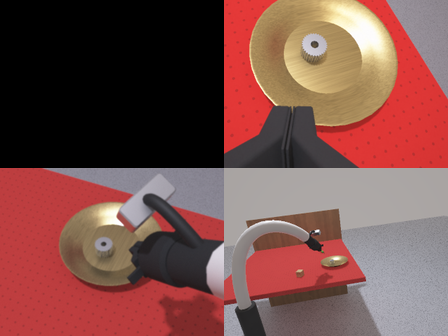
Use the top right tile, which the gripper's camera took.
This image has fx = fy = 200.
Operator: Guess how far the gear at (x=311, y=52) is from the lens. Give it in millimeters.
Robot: 247 mm
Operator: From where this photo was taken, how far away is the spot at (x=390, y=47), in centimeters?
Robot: 28.6 cm
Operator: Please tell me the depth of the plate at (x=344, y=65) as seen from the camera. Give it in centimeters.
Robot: 27.9 cm
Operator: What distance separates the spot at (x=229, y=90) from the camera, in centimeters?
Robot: 23.0 cm
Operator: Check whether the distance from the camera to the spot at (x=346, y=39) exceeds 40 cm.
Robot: no
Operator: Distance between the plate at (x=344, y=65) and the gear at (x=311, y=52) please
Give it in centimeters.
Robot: 5.6 cm
